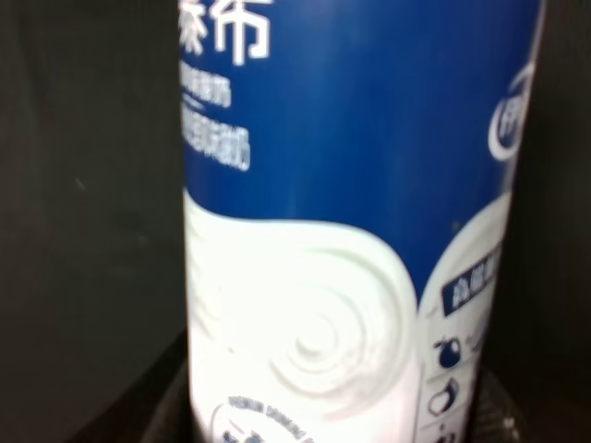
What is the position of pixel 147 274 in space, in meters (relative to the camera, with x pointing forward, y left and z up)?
(0.281, 0.074, -0.028)

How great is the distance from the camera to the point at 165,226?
11.08 inches

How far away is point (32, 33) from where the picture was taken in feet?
0.95

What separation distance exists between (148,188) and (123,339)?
2.99 inches

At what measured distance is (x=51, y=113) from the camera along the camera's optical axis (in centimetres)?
28.7

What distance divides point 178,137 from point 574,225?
0.20 metres

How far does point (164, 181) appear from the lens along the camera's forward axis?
282 mm

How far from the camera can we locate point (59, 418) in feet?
0.93

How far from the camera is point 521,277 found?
270 millimetres

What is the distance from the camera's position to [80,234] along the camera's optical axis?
0.28m

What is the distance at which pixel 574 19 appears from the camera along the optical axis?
0.27 metres

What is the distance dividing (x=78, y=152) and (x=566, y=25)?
0.25 meters

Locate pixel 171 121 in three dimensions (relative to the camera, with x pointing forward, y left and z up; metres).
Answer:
(0.283, 0.062, 0.049)

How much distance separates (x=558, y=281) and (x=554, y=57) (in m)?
0.11

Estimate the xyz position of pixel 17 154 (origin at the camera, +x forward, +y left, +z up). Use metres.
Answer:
(0.288, 0.141, 0.032)

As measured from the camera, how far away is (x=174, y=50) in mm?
284
